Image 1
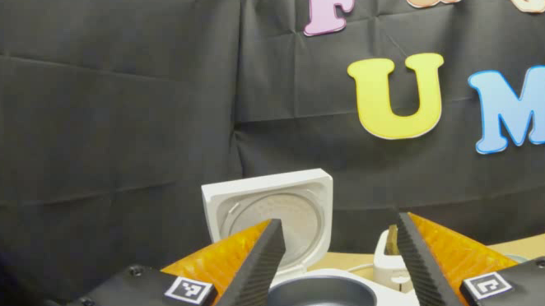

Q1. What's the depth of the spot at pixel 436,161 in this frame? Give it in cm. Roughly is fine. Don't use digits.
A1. seventy-six centimetres

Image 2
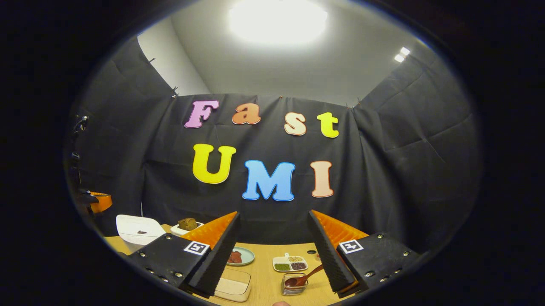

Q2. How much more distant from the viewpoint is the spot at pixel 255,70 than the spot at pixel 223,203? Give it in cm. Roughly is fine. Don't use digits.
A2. one hundred ten centimetres

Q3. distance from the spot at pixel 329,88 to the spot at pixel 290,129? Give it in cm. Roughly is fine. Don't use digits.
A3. one hundred seventy-nine centimetres

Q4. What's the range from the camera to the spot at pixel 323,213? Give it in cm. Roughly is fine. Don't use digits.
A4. eighty-four centimetres

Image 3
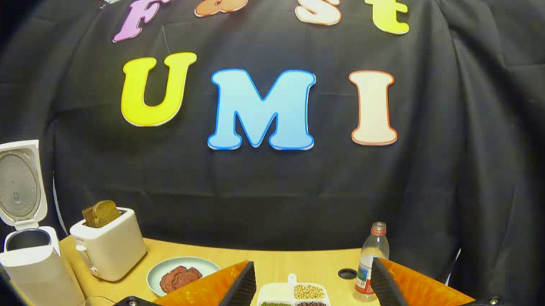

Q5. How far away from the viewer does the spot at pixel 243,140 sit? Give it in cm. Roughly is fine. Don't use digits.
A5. seventy-three centimetres

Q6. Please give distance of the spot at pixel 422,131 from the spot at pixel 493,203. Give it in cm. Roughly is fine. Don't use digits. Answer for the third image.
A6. thirty-eight centimetres

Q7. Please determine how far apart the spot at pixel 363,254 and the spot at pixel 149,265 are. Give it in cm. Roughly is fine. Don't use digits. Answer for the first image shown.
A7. eighty centimetres

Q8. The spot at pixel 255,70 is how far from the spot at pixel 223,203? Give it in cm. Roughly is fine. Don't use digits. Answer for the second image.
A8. two hundred thirty-one centimetres

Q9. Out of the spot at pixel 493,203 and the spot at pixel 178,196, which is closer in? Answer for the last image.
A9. the spot at pixel 493,203

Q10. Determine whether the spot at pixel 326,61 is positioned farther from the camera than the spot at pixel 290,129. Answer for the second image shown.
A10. yes

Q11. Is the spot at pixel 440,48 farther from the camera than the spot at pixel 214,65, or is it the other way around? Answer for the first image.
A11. the spot at pixel 214,65

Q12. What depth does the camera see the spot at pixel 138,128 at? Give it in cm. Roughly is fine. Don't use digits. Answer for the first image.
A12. eighty-three centimetres

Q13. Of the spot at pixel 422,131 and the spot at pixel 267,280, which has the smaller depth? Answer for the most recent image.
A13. the spot at pixel 267,280

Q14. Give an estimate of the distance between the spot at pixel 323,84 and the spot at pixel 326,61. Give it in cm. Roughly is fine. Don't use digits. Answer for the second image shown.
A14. fifty-six centimetres

